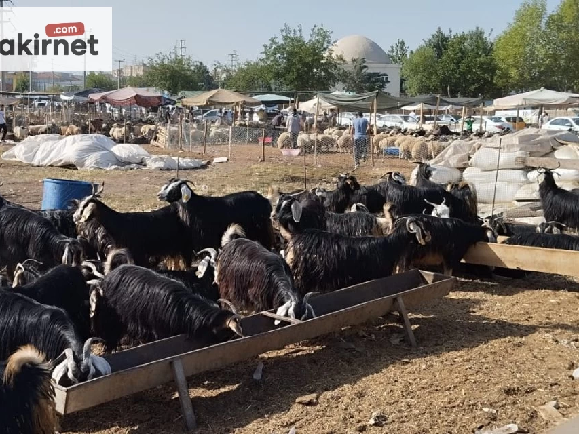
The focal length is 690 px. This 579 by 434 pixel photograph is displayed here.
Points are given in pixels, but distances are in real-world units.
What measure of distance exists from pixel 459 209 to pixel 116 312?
5879 millimetres

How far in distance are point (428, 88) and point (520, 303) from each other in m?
42.6

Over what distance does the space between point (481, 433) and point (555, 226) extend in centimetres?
590

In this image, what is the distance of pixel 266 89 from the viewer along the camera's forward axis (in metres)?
44.0

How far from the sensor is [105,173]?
1759 centimetres

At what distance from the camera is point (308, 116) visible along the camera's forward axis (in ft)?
137

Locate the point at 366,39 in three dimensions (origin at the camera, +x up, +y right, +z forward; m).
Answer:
(18.76, 8.10, 72.82)

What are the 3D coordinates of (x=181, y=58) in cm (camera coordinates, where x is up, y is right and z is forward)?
(1140, -777, 4935)

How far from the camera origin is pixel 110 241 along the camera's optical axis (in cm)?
693

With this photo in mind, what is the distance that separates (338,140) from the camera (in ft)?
84.6

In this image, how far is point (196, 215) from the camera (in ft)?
24.9

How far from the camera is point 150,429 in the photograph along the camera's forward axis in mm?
4058

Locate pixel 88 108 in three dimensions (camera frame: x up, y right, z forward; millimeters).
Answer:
(6536, -12054, 41069)

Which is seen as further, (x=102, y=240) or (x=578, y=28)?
(x=578, y=28)

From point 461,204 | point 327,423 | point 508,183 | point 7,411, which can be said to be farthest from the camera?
point 508,183

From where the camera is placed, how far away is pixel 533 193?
40.6 ft

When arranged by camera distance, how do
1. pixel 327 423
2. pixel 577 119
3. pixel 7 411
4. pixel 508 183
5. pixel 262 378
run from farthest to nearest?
1. pixel 577 119
2. pixel 508 183
3. pixel 262 378
4. pixel 327 423
5. pixel 7 411

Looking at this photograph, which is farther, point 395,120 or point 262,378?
point 395,120

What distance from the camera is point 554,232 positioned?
28.2 ft

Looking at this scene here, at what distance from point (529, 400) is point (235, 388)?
1.88 m

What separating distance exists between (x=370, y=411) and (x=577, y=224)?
21.1 ft

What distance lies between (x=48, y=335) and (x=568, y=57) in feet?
153
